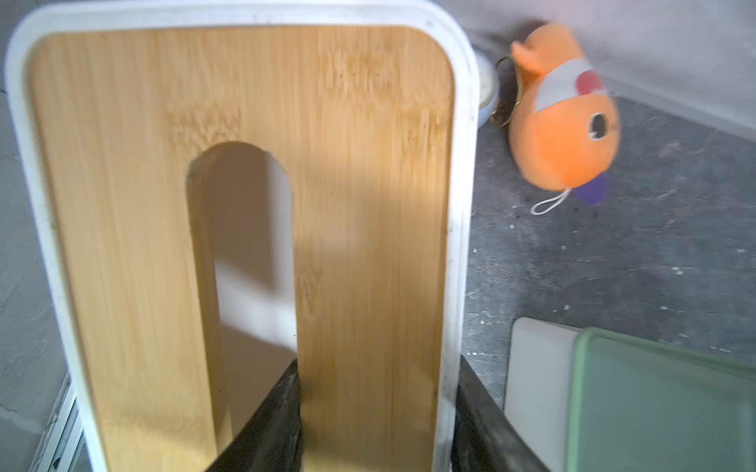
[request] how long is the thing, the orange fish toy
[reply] 19.1 cm
